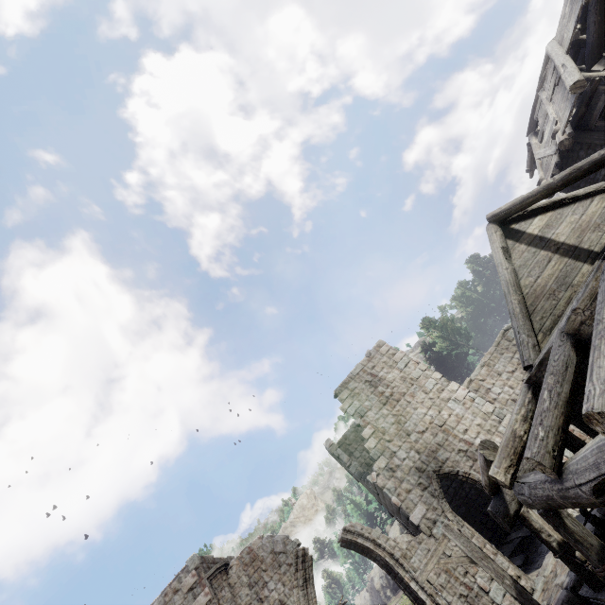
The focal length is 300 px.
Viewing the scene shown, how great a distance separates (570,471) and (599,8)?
19064mm

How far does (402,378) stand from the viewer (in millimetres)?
15469

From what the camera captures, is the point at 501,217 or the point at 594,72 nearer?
the point at 501,217

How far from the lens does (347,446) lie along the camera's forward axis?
1925 centimetres

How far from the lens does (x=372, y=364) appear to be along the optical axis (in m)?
16.4

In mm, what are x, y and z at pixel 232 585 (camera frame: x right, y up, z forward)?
(-2752, -11063, 11820)

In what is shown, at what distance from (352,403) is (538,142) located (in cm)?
1888

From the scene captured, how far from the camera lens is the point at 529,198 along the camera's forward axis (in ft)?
30.4

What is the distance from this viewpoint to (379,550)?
11281 millimetres

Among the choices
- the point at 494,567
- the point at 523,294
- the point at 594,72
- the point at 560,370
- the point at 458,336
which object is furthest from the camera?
the point at 458,336

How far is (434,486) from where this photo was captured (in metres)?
12.1

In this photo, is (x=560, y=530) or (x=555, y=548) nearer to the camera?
(x=560, y=530)

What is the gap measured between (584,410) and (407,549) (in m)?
11.7

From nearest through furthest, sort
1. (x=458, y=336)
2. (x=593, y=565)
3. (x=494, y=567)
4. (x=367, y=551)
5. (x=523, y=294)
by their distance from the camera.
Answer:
(x=593, y=565)
(x=494, y=567)
(x=523, y=294)
(x=367, y=551)
(x=458, y=336)

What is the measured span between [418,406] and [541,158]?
50.4ft

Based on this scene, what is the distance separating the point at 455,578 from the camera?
10.4 meters

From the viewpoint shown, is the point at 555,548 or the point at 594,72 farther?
the point at 594,72

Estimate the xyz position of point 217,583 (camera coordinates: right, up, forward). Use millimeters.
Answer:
(-3313, -11011, 11844)

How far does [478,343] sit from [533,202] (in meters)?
64.4

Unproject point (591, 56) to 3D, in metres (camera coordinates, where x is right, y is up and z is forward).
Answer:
(13.00, 11.09, 13.62)

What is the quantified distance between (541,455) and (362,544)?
10073 mm

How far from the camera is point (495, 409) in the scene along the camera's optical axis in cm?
1341

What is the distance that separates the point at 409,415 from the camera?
14211 mm
